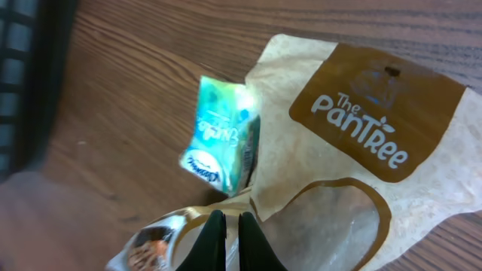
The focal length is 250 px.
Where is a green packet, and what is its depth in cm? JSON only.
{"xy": [220, 153], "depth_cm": 16.6}
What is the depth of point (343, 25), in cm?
16.0
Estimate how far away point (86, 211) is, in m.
0.290
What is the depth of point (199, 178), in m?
0.214
